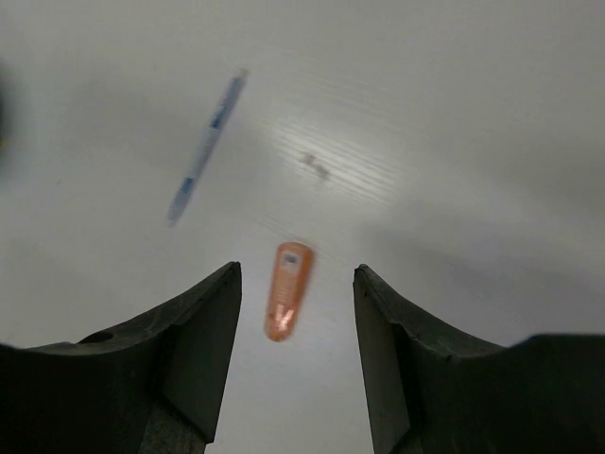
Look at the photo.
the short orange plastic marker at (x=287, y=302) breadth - 1.1 in.
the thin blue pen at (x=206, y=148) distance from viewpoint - 12.6 in.
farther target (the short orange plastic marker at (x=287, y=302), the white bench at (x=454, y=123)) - The short orange plastic marker.
